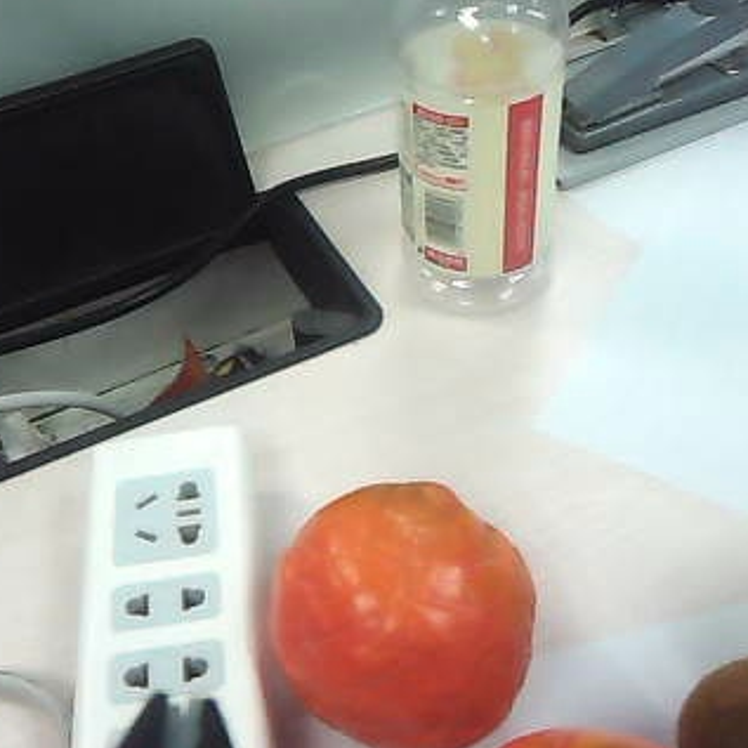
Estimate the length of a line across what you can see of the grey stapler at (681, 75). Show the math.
Real size ≈ 5.2 cm
Edge pixels: (657, 12), (695, 111)
Apparent size = √((695 - 657)² + (111 - 12)²) = 106 px
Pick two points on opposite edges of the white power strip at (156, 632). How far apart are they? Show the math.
Real size ≈ 5.3 cm
Edge pixels: (81, 632), (253, 632)
Apparent size = 253 - 81 = 172 px
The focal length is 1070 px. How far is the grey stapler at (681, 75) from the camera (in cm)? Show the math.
Depth = focal length × real size / apparent size = 1070 × 5.2 / 106 = 52.5 cm
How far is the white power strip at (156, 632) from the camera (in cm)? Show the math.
Depth = focal length × real size / apparent size = 1070 × 5.3 / 172 = 33.0 cm
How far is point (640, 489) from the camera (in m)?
0.382
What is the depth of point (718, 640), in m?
0.338
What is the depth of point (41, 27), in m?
0.471
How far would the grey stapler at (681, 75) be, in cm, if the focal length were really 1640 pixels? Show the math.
Depth = focal length × real size / apparent size = 1640 × 5.2 / 106 = 80.5 cm
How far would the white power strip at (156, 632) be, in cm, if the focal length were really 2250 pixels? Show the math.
Depth = focal length × real size / apparent size = 2250 × 5.3 / 172 = 69.3 cm
